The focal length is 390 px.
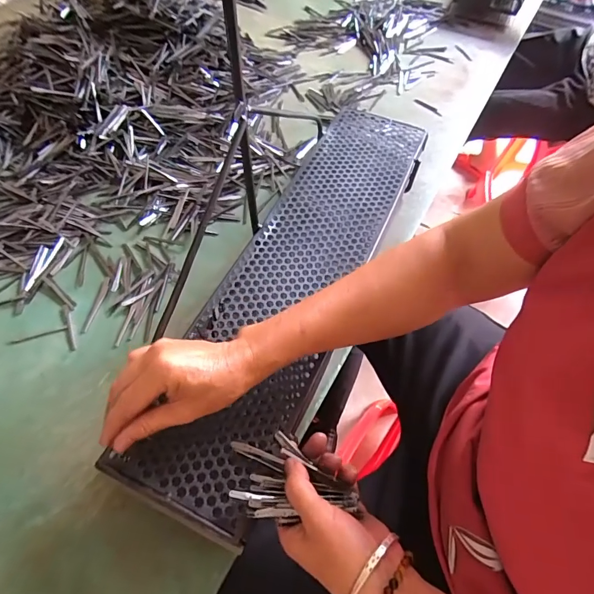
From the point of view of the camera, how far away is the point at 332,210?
0.517 m

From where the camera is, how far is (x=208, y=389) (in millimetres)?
306

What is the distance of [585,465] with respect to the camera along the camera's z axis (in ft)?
0.715

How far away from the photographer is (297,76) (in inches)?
31.40

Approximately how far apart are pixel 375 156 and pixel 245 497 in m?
0.484

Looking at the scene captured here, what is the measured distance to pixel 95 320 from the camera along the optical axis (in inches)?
19.17

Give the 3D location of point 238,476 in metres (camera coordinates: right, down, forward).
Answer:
(-0.051, 0.156, 0.339)

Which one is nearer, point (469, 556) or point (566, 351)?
point (566, 351)

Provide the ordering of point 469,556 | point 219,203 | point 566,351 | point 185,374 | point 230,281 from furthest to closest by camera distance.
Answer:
point 219,203 > point 230,281 > point 469,556 > point 185,374 > point 566,351

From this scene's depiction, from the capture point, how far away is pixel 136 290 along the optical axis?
0.510 meters

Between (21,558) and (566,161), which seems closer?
(566,161)

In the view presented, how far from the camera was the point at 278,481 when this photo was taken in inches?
12.76

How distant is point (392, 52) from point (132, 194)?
660 mm

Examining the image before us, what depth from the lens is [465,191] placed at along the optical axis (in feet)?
5.238

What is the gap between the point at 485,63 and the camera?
866 millimetres

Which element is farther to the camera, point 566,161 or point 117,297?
point 117,297

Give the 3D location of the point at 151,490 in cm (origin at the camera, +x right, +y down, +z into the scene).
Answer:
(-12.3, 16.3, 32.8)

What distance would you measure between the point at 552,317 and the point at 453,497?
198mm

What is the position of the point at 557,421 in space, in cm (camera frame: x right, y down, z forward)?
(16.2, 7.7, 24.1)

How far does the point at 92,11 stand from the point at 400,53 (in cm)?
62.4

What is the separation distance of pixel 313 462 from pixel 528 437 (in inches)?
6.53

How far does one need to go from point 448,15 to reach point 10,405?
3.988 feet

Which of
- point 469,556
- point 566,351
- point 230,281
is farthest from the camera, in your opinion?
point 230,281
